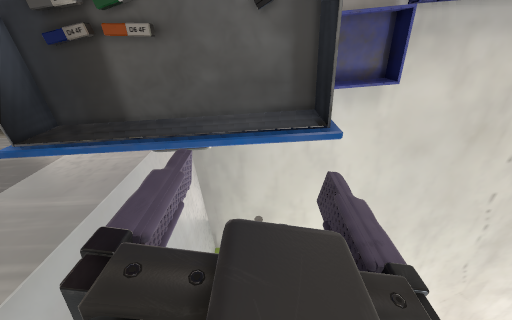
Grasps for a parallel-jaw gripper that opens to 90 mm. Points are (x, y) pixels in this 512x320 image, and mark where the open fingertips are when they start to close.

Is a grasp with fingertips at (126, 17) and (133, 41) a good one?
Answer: Yes

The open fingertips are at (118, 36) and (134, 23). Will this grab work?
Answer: No

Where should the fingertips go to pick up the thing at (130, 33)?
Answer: [[127, 17], [133, 41]]

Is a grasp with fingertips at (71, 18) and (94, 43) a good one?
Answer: Yes

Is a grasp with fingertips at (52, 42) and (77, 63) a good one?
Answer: No

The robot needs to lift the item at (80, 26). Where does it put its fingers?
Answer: [[63, 21], [77, 46]]

